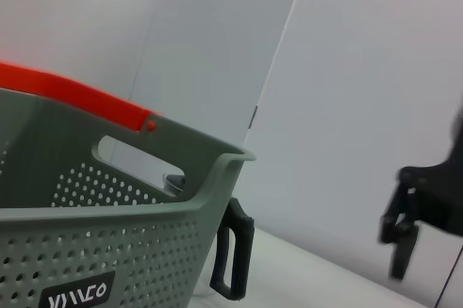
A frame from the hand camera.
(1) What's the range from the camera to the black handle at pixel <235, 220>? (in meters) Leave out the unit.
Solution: 0.607
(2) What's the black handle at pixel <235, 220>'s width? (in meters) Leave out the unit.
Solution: 0.038
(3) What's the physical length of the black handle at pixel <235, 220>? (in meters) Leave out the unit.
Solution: 0.103
